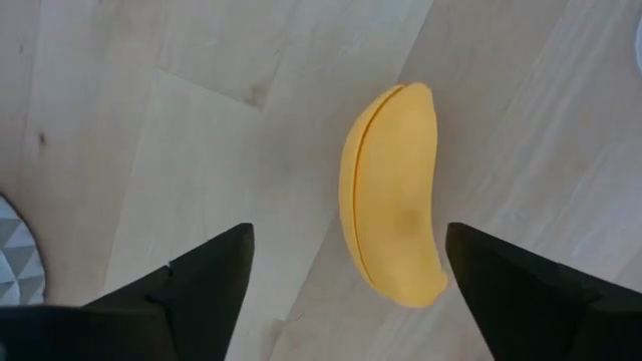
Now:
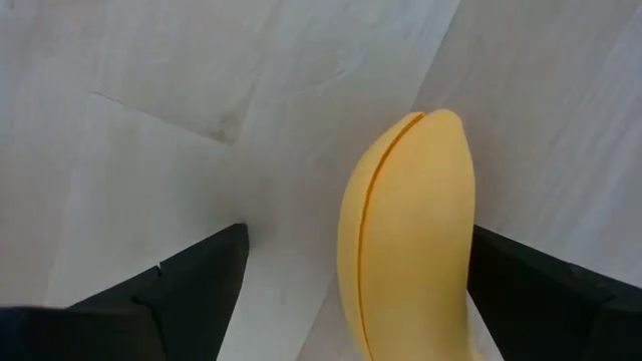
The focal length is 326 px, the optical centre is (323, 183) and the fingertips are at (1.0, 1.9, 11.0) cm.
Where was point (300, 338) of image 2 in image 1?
[303, 272]
